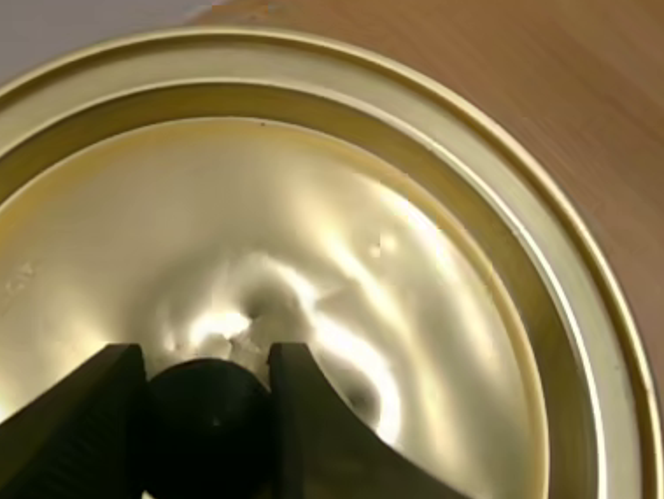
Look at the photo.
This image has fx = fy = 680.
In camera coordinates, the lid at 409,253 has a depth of 15.2 centimeters.
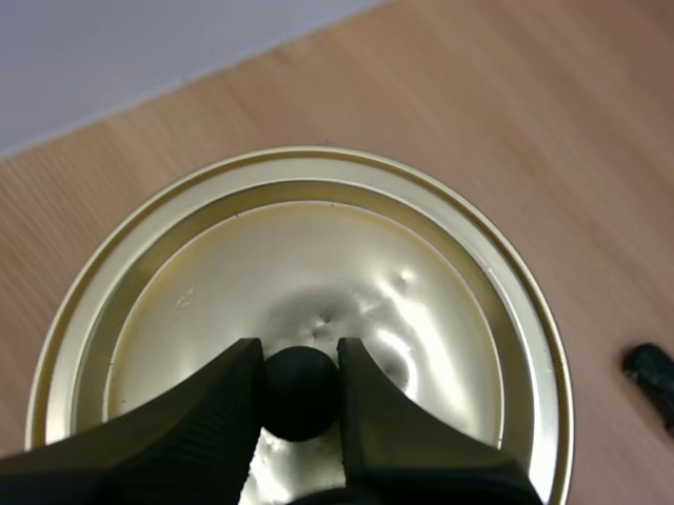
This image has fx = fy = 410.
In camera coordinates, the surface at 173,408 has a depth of 7.5 centimeters.
